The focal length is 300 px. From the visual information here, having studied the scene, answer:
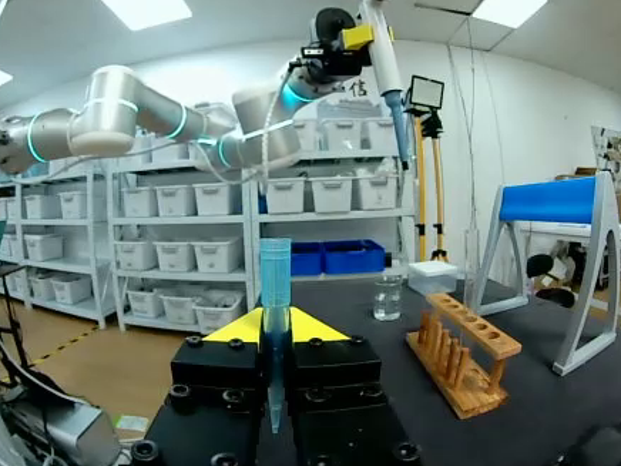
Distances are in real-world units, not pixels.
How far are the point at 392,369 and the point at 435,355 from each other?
68 mm

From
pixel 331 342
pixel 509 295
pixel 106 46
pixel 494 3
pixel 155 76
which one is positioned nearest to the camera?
pixel 331 342

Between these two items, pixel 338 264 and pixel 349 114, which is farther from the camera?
pixel 349 114

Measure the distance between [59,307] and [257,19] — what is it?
3.269m

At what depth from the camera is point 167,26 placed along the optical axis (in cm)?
195.0

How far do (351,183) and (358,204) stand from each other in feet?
0.630

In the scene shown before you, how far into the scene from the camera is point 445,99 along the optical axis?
252.1 centimetres

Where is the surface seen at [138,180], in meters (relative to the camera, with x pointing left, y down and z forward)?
(1.615, -0.473, 2.478)

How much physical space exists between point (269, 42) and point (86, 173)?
210.3cm

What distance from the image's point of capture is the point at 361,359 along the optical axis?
10.5cm

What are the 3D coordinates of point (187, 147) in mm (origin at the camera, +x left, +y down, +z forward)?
(911, -627, 2034)

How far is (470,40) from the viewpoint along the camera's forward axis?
2290 mm

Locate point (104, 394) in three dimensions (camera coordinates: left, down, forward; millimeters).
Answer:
(1100, 950, 1211)

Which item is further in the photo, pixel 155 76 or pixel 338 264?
pixel 155 76

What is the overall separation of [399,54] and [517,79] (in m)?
1.556

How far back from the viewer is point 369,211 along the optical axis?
2009 mm

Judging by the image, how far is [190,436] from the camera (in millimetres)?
72

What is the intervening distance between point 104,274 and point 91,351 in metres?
0.899

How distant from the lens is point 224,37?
230.5 centimetres

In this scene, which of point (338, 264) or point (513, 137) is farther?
point (513, 137)

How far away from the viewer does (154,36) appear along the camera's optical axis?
2059 mm

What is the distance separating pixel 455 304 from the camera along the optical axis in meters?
0.431

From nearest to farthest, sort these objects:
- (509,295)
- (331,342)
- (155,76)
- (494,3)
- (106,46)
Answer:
1. (331,342)
2. (509,295)
3. (494,3)
4. (106,46)
5. (155,76)
